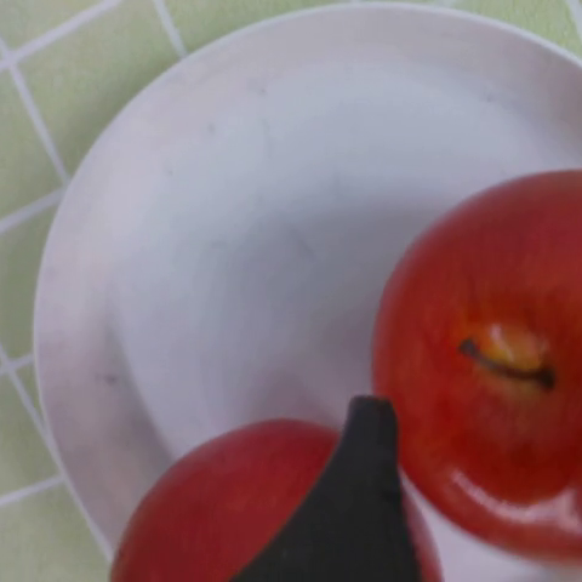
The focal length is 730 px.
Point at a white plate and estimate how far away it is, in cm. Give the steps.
Position in the image: (240, 215)
Edges: (38, 366), (580, 61)
Apparent span = sqrt((580 - 38)**2 + (366 - 61)**2) = 622 px
Real span ~ 16.7 cm
Depth = focal length * real span / apparent span = 730 * 16.7 / 622 = 19.6 cm
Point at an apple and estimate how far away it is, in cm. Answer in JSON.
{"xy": [553, 334], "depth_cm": 12.3}
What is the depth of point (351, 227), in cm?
20.5
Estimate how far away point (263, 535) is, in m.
0.149
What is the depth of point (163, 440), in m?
0.229
